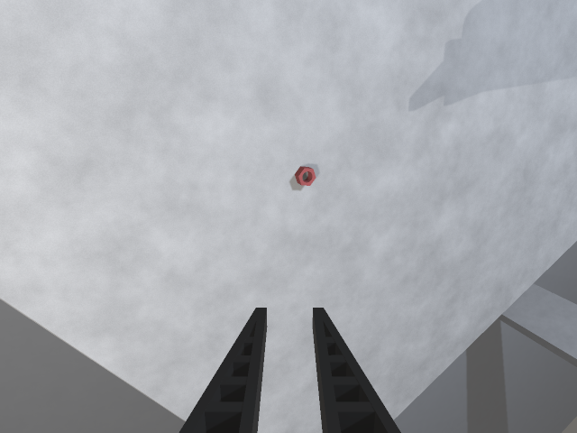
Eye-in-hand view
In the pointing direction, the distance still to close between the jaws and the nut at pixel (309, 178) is 26 cm.
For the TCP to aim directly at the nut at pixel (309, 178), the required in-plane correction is 2 cm right and 1 cm up.
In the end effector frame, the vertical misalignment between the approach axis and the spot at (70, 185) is 2 cm up.
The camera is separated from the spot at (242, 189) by 38 cm.
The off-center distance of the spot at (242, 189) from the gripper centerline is 5 cm left.
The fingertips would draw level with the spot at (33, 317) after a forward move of 15 cm.
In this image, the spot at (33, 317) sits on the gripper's left.
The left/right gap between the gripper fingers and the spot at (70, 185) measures 19 cm left.
